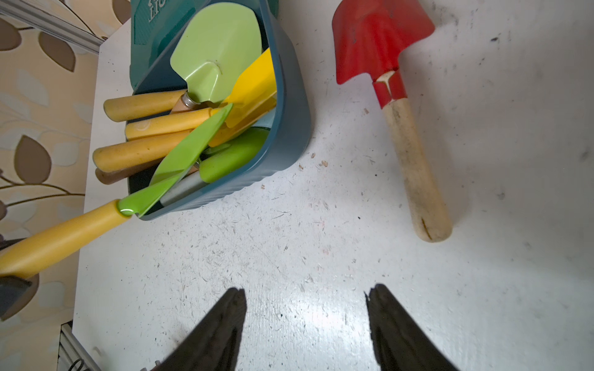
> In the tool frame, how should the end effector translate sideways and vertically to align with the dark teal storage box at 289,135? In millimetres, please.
11 mm to the left; 45 mm up
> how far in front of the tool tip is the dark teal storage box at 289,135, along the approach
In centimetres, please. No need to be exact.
~10 cm
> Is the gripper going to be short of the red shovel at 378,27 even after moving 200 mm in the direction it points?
no
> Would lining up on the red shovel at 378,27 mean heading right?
yes
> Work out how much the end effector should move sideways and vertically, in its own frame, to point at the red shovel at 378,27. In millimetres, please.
54 mm to the right; 113 mm up
